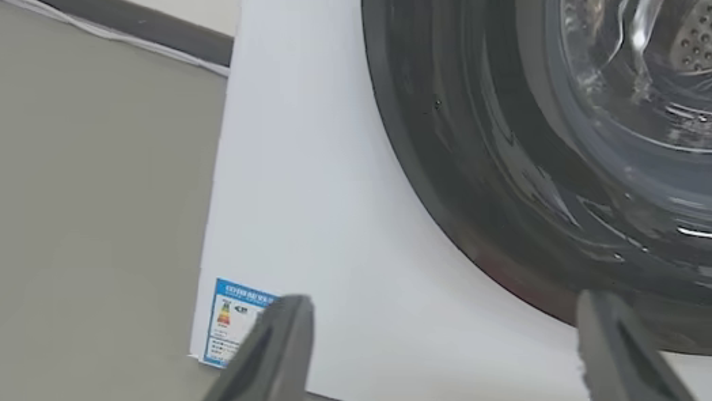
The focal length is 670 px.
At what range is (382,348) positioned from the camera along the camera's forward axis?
1.876 feet

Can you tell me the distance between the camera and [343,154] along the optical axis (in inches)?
17.91

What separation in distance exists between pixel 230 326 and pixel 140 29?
562 mm

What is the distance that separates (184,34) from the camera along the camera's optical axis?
0.979 meters

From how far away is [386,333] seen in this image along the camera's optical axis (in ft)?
1.835

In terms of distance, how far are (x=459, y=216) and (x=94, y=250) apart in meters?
0.410

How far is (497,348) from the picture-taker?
543 millimetres

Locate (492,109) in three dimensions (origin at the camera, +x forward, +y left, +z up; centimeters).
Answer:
(40.6, -8.3, 5.6)

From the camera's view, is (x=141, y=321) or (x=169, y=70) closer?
(x=141, y=321)

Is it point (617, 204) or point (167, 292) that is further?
point (167, 292)

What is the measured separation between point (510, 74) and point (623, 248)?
5.80 inches

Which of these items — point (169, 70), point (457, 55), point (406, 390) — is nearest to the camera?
point (457, 55)

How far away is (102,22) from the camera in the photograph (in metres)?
0.993

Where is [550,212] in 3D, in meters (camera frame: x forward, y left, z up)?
(0.435, -0.129, -0.008)

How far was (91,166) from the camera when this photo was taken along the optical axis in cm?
77.9

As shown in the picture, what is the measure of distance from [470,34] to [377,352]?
303 mm

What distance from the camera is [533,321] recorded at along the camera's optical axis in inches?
20.23

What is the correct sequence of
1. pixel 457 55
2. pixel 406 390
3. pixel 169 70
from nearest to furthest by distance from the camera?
pixel 457 55 < pixel 406 390 < pixel 169 70

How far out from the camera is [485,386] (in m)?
0.577

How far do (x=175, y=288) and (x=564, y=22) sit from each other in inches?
18.19

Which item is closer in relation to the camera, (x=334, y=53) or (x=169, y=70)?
(x=334, y=53)

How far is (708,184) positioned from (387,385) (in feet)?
1.071

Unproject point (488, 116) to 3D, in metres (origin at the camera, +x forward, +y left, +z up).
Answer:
(0.407, -0.081, 0.052)
